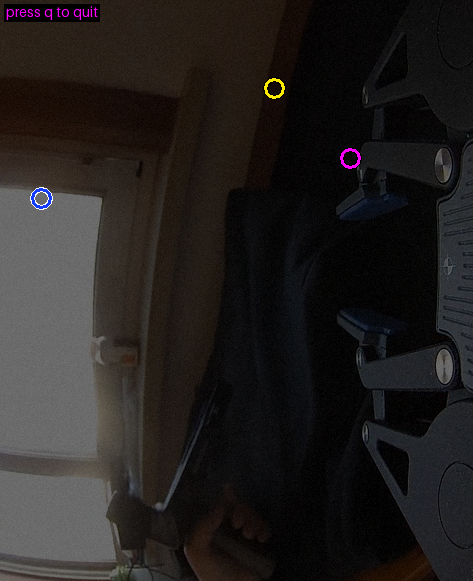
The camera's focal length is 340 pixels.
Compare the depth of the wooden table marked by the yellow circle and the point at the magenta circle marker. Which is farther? The wooden table marked by the yellow circle
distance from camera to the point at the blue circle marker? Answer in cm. 51.2 cm
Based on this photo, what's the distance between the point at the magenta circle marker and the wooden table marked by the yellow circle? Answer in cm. 25.3 cm
